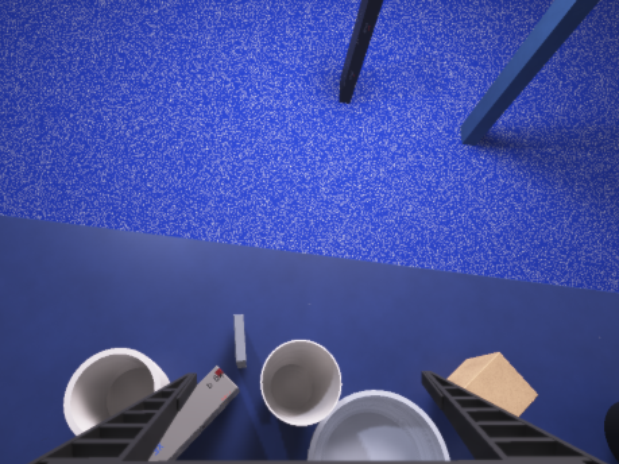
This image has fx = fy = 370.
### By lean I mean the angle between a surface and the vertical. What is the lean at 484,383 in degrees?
About 90 degrees

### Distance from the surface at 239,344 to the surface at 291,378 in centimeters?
About 8.0 centimeters

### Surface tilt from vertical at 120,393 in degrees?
About 90 degrees

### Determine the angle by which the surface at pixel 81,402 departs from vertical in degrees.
About 3 degrees

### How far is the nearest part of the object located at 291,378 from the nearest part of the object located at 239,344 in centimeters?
About 1.8 centimeters

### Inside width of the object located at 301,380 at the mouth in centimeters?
About 6.7 centimeters

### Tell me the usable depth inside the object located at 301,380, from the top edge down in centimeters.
About 8.0 centimeters

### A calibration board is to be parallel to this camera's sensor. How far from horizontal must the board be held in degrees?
About 28 degrees

